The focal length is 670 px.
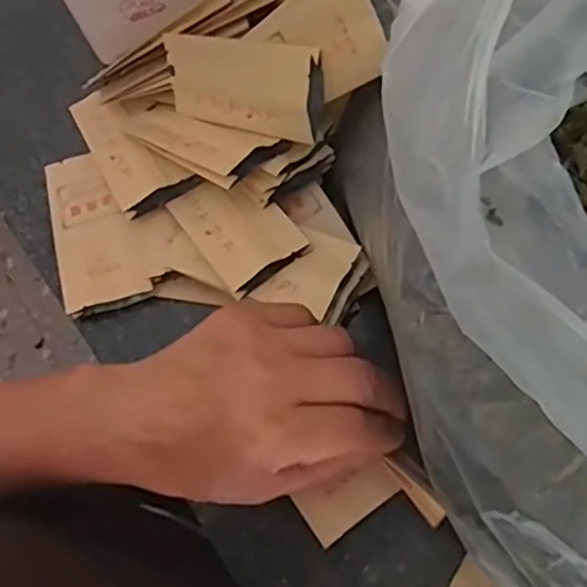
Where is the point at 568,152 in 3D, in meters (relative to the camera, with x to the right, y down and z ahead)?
(0.108, -0.056, 0.258)

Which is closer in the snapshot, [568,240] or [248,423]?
[568,240]

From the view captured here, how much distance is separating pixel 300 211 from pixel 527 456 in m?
0.207

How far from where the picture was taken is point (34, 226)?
432mm

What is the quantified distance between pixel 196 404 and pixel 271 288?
0.095 meters

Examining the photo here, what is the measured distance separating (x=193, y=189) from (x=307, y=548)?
0.215m

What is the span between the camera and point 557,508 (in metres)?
0.250

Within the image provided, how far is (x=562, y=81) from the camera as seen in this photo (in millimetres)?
249

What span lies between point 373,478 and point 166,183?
0.674 ft

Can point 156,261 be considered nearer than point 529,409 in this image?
No

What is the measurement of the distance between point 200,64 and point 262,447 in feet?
0.771

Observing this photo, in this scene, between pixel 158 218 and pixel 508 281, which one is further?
pixel 158 218

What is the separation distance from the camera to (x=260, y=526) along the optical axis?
0.386 m

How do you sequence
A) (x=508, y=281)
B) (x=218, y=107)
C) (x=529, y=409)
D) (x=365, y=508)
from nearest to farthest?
1. (x=508, y=281)
2. (x=529, y=409)
3. (x=365, y=508)
4. (x=218, y=107)

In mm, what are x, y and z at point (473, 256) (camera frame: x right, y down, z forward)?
(63, -13, 235)

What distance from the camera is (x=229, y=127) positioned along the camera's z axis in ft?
1.293

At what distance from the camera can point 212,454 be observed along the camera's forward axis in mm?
289

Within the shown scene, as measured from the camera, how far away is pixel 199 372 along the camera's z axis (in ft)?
0.996

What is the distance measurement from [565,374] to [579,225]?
5.7 centimetres

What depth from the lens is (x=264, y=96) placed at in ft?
1.197

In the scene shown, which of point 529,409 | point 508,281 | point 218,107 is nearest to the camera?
point 508,281

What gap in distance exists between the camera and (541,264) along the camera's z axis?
25.1cm

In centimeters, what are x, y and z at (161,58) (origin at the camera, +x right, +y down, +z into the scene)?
(-8.3, -14.7, 40.9)
